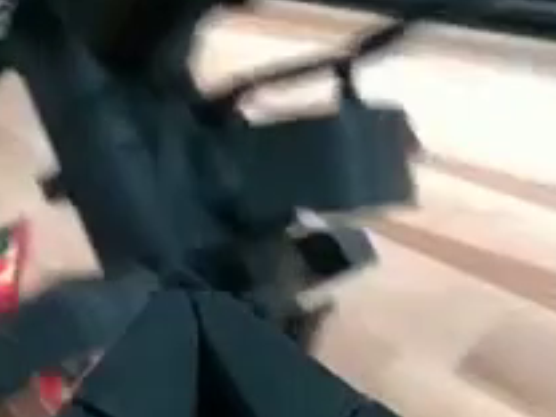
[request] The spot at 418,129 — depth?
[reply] about 18.3 inches
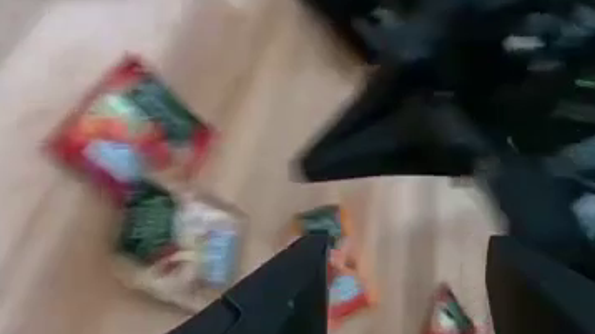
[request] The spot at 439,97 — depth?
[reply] about 9.0 inches
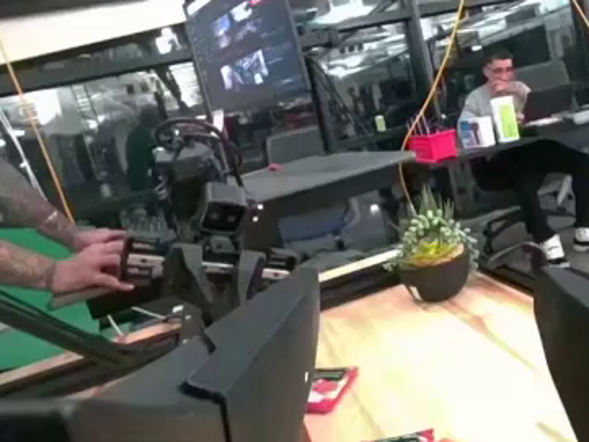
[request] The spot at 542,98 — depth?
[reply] about 105.7 inches
